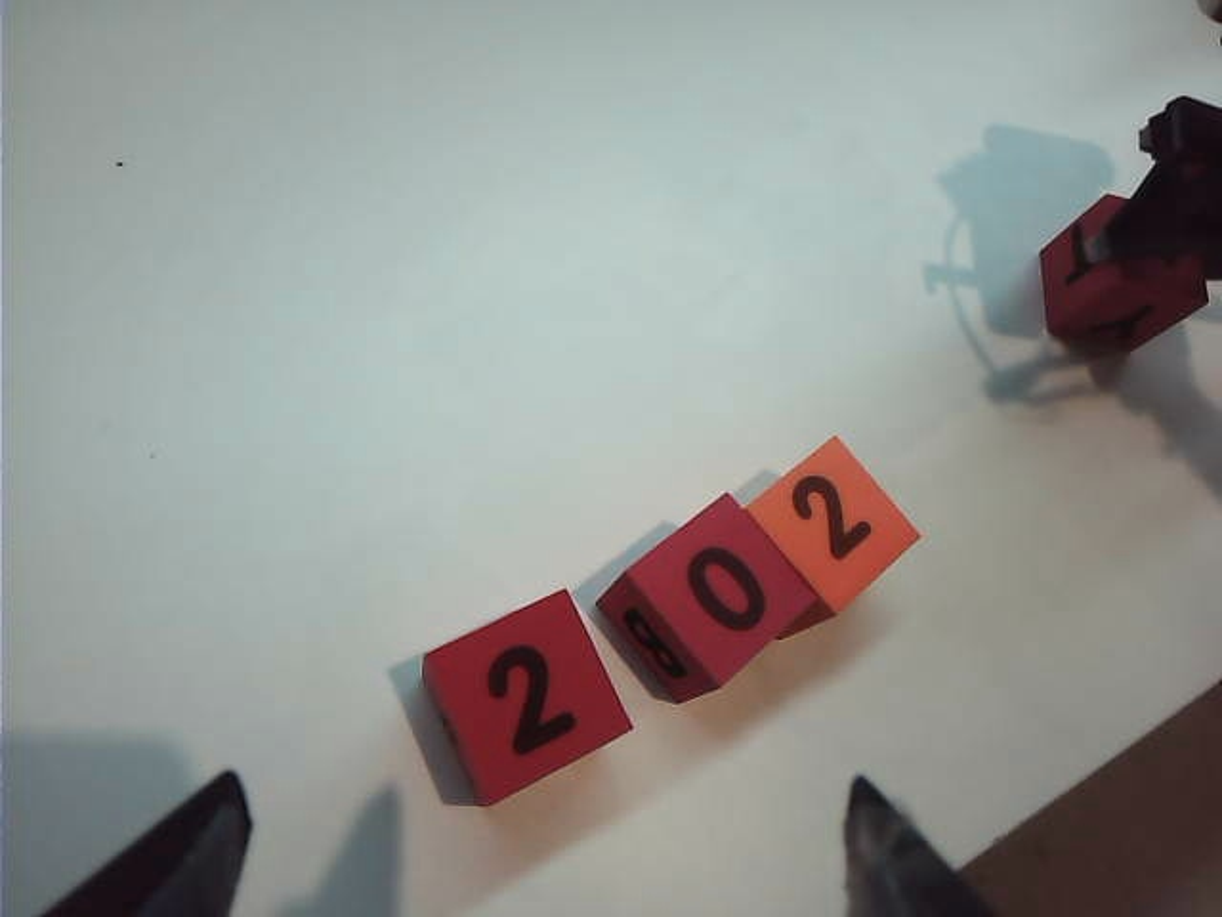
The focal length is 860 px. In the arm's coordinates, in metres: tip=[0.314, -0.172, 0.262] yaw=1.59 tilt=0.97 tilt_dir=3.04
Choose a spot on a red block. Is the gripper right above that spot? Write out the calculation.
Red block: pixel (524, 696)
Where the gripper would land: (471, 860)
Gap right in the image ≈ 0.010 m
Gap up in the image ≈ 0.046 m
Image right, in the arm's axes = (cos(yaw), sin(yaw)) = (cos(1.59), sin(1.59)) = (-0.019, 1.000)
Image up, in the arm's axes = (-sin(yaw), cos(yaw)) = (-1.000, -0.019)
Move = gap right * image right + gap up * image up = 0.010 * (-0.019, 1.000) + 0.046 * (-1.000, -0.019) = (-0.046, 0.009) m
Target = tip + move = (0.314, -0.172) + (-0.046, 0.009) = (0.268, -0.163) m
Length of the move = sqrt((-0.046)^2 + 0.009^2) = 0.047 m
Lined up (within 0.02 m)? 0.047 >= 0.02, so no
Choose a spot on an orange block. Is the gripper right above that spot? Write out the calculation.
Orange block: pixel (829, 516)
Where the gripper would land: (471, 860)
Gap right in the image ≈ 0.115 m
Gap up in the image ≈ 0.115 m
Image right, in the arm's axes = (cos(yaw), sin(yaw)) = (cos(1.59), sin(1.59)) = (-0.019, 1.000)
Image up, in the arm's axes = (-sin(yaw), cos(yaw)) = (-1.000, -0.019)
Move = gap right * image right + gap up * image up = 0.115 * (-0.019, 1.000) + 0.115 * (-1.000, -0.019) = (-0.117, 0.113) m
Target = tip + move = (0.314, -0.172) + (-0.117, 0.113) = (0.197, -0.059) m
Length of the move = sqrt((-0.117)^2 + 0.113^2) = 0.163 m
Lined up (within 0.02 m)? 0.163 >= 0.02, so no
